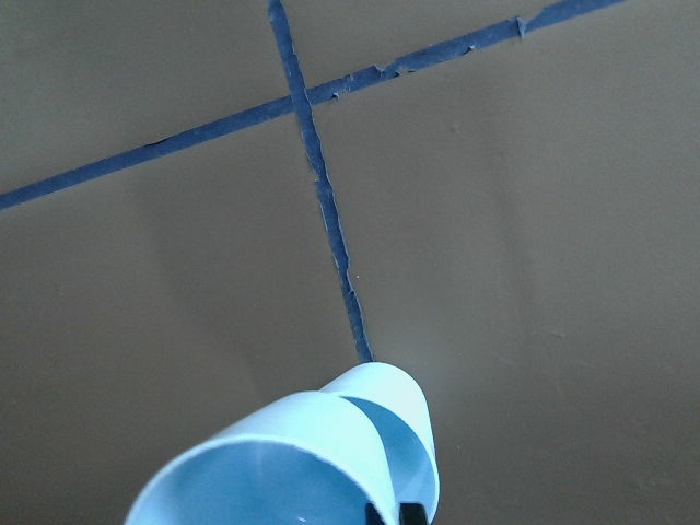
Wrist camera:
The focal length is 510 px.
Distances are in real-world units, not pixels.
Determine the distance from the spot at pixel (138,30) to the spot at pixel (73,505). Tell me briefly. Close to 329 mm.
Determine the distance from the spot at pixel (13,293) to the spot at pixel (537,349). Tell me briefly. Close to 349 mm.
Determine the distance from the spot at pixel (4,280) to the spot at pixel (544,510). Tell me briefly. Close to 382 mm.
